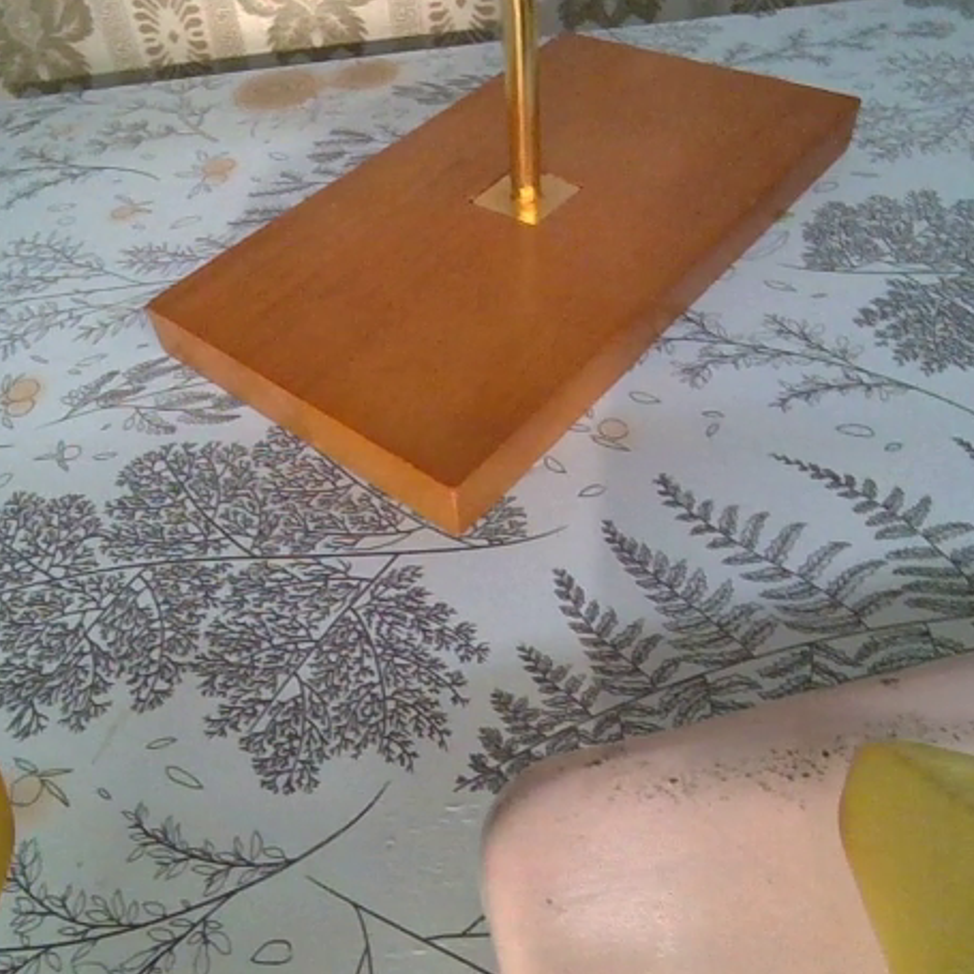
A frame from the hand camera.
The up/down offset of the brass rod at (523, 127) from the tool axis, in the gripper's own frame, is 0.061m up.
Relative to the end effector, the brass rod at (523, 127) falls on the right.
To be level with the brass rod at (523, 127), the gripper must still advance 0.192m.
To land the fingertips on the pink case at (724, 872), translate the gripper 0.038m to the right, 0.016m down and 0.002m forward.
